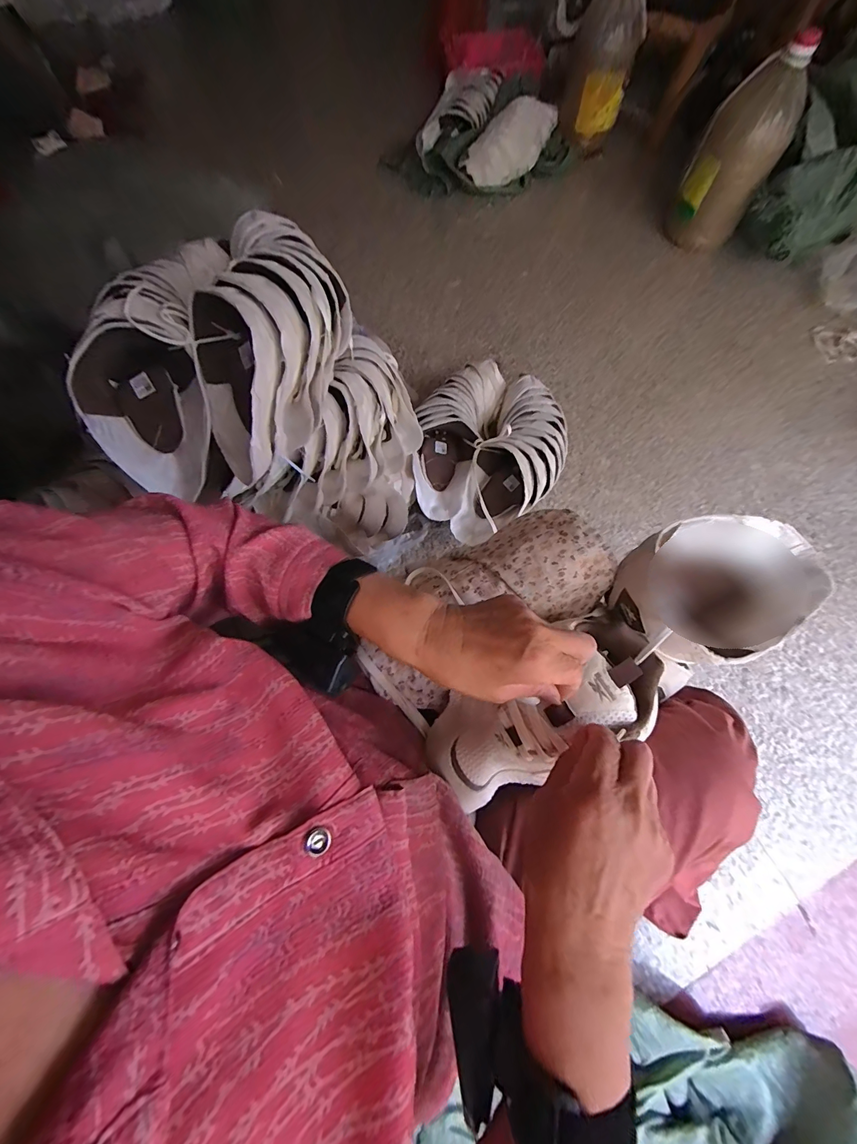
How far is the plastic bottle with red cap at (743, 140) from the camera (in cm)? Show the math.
Opposite edges: (816, 26), (675, 245)
Actual size ≈ 69.5 cm
Apparent size = √((816 − 675)² + (245 − 26)²) = 260 px
Focal length ≈ 390 px
Depth = focal length × actual size / apparent size = 390 × 69.5 / 260 = 104.2 cm
